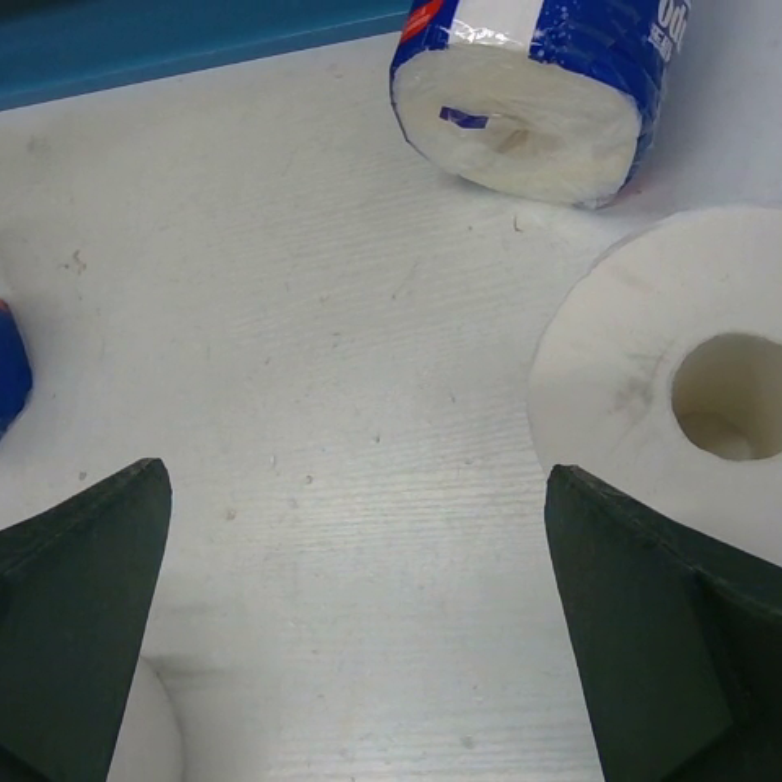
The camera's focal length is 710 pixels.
Input: In the direction the fingers point, how far is the blue-and-white roll near (525, 77) ahead of the jaws? Reply in plain English.
Output: The forward distance from the fingertips along the gripper's axis to the blue-and-white roll near (525, 77) is 156mm.
Input: gap between jaw tips and the white roll near (764, 382)? Reply in plain English.
Output: The Euclidean distance from the gripper fingertips to the white roll near (764, 382) is 132mm.
Input: The blue-and-white roll near (525, 77), left of the hand or right of it? Reply in plain English.
Output: The blue-and-white roll near (525, 77) is positioned to the gripper's right.
